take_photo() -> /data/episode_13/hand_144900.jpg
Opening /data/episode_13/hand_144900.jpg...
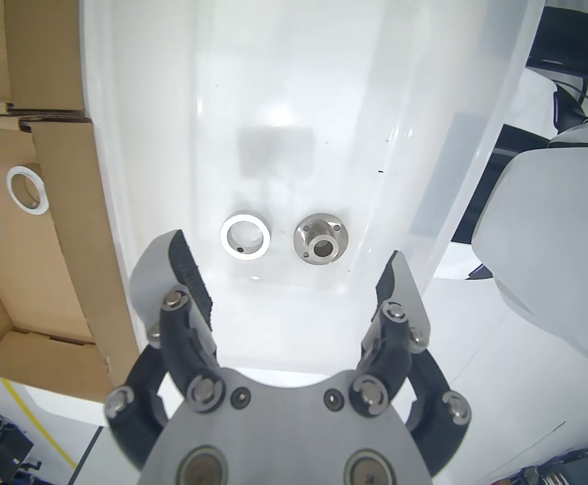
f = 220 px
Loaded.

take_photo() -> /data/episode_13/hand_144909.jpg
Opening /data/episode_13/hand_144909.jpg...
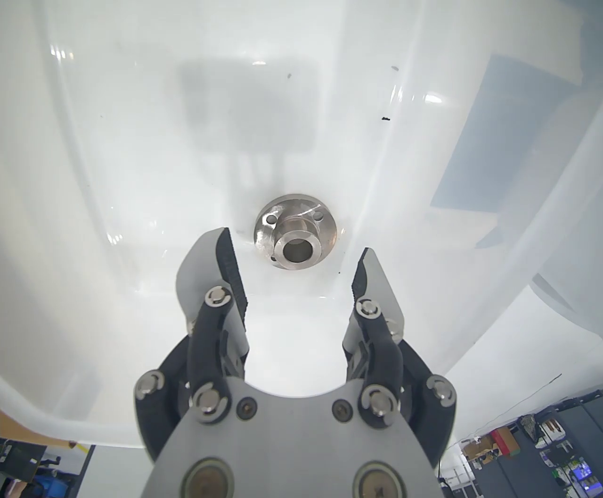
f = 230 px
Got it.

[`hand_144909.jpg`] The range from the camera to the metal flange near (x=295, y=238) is 13.7 centimetres.
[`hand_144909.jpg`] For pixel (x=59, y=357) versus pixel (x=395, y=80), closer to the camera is pixel (x=395, y=80).
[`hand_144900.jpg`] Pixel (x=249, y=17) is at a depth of 15.4 centimetres.
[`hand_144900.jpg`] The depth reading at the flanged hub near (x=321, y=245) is 21.5 centimetres.
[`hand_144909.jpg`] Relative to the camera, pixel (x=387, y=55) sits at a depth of 10.5 centimetres.
